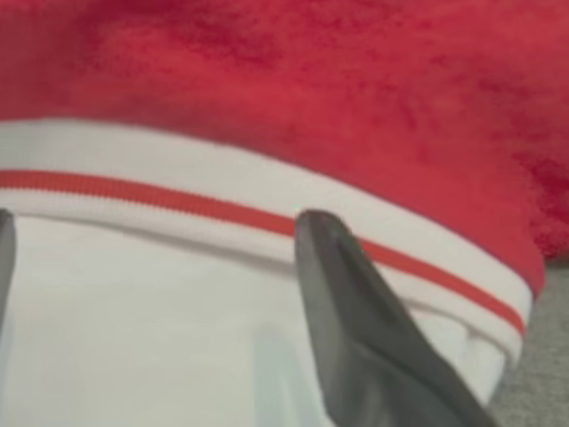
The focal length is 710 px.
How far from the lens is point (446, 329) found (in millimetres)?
126

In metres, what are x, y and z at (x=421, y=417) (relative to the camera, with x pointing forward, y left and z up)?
(0.077, -0.014, -0.021)

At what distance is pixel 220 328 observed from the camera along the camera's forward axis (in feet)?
0.387

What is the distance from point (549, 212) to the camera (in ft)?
0.516

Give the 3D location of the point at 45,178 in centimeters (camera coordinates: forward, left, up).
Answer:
(11.7, 4.1, 0.6)

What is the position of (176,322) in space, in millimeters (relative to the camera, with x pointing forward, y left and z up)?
(116, 18, -18)

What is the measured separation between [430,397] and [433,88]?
0.248 feet

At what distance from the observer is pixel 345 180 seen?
12.9 cm

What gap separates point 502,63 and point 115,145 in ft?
0.249

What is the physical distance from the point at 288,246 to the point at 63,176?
0.041 metres

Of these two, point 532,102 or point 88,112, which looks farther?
point 532,102

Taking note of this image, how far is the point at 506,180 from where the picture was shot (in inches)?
5.91

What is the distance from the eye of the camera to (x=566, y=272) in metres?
0.169

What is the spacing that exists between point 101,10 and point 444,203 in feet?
0.237

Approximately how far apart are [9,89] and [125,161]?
23 millimetres

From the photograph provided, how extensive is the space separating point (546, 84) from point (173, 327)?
8.6 cm

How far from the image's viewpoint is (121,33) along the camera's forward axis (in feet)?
0.365

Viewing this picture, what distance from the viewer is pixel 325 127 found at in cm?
13.0

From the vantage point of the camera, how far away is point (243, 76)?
0.124m
